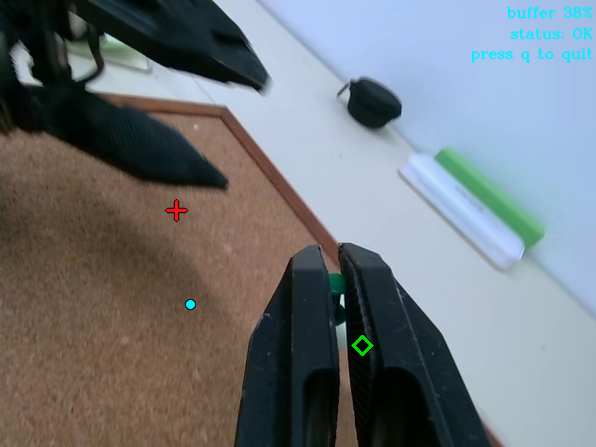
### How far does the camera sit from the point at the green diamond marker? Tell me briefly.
Depth: 6.6 centimetres.

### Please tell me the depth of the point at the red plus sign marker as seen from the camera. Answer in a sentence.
The depth is 23.2 centimetres.

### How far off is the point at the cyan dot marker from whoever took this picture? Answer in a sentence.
It's 19.0 centimetres away.

